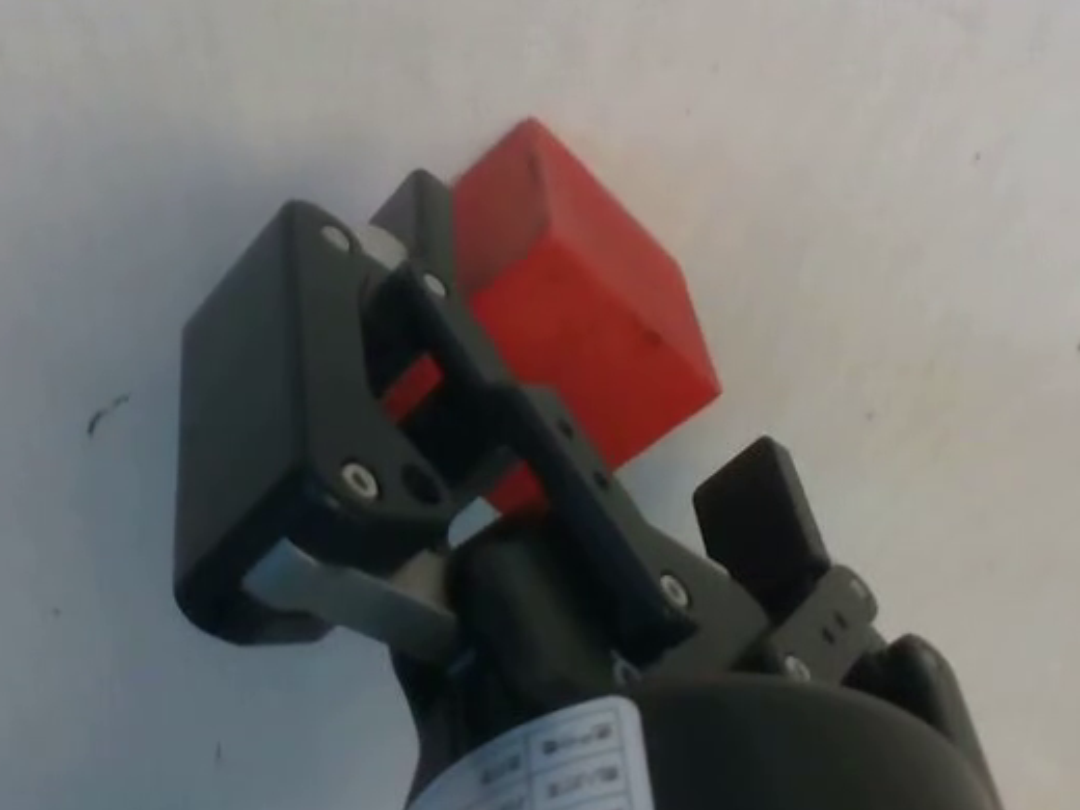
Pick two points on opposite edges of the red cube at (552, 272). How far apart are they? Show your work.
Physical size: about 6.7 cm
Edges: (463, 177), (688, 416)
Apparent size = sqrt((688 - 463)^2 + (416 - 177)^2) = 328 px
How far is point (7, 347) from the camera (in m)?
0.285
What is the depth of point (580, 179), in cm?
24.7
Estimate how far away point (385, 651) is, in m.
0.350
